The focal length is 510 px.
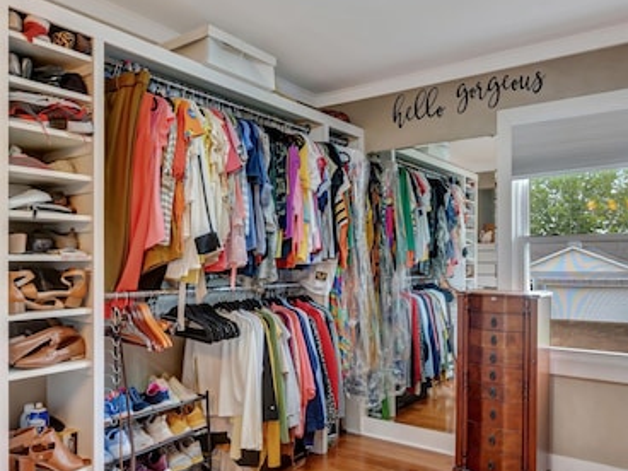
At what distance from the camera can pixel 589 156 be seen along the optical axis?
8.79 ft

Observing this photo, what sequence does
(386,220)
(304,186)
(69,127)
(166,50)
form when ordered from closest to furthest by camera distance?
(69,127)
(166,50)
(304,186)
(386,220)

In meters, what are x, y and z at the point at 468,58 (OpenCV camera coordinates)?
(0.93, -1.05, 3.01)

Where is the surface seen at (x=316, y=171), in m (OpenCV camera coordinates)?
(0.03, -0.36, 2.93)

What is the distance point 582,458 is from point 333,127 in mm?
2446

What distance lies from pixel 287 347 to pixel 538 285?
149 cm

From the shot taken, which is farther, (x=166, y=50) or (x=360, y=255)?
(x=360, y=255)

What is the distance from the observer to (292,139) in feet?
9.57

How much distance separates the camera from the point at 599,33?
258cm

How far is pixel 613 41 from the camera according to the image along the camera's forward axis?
8.33ft

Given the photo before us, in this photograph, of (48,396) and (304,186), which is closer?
(48,396)

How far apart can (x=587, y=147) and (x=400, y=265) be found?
1.34 m

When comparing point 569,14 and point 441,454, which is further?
point 441,454

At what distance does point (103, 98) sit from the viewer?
6.94ft

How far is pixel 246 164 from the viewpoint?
258cm

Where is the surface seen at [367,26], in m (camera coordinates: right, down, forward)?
(0.29, -1.08, 2.66)

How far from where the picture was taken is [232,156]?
2450mm

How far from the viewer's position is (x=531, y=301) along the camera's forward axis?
247 centimetres

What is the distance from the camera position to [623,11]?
2402 mm

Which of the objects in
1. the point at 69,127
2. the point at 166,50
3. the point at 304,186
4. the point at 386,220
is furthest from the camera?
the point at 386,220

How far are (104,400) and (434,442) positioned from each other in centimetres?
198

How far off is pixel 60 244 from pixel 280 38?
5.18ft

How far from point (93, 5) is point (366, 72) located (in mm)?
1582
